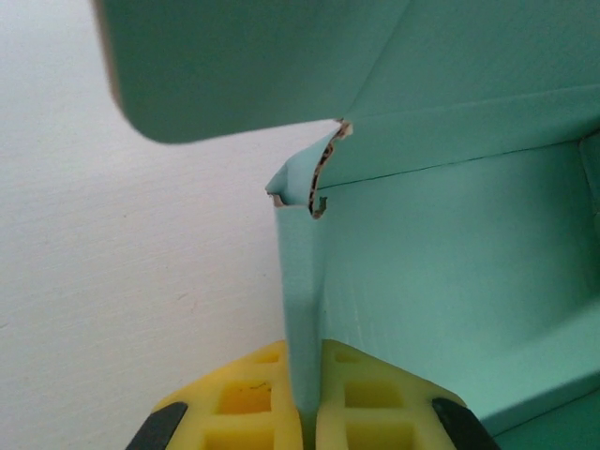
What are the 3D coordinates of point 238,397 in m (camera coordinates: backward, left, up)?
(-0.071, 0.011, -0.034)

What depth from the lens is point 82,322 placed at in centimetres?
10.4

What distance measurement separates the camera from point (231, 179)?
12.2 centimetres

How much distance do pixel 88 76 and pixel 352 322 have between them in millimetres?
113

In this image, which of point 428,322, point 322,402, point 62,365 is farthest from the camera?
point 428,322

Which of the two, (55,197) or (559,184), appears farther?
(559,184)

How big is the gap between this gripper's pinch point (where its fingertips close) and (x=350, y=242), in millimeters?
40

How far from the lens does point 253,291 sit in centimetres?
11.8

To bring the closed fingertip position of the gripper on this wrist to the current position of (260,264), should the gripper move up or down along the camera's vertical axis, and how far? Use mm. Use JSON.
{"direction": "up", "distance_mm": 22}

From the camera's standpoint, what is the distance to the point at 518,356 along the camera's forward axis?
0.13m

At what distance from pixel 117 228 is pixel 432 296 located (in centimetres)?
10.2

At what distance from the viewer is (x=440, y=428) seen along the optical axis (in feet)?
0.18

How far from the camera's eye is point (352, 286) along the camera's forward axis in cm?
11.6

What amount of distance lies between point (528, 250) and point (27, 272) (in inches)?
6.35

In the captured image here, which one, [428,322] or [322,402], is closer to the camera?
[322,402]

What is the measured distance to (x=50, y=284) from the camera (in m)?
0.10

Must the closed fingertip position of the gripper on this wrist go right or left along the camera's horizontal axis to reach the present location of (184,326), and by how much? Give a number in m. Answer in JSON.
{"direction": "left", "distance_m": 0.036}

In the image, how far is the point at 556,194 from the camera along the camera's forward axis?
0.13m

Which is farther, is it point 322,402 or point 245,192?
point 245,192

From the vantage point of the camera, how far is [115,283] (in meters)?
0.11

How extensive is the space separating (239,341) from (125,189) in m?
0.06

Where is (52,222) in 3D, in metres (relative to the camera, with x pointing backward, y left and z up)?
(-0.105, 0.071, 0.001)

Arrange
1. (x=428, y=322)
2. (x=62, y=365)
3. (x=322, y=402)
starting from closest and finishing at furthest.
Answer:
(x=322, y=402), (x=62, y=365), (x=428, y=322)

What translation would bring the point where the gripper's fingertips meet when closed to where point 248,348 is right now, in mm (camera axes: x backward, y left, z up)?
(-22, 17, -4)

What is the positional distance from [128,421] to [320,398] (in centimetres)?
7.0

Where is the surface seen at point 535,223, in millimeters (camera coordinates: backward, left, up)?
(-132, -87, 1)
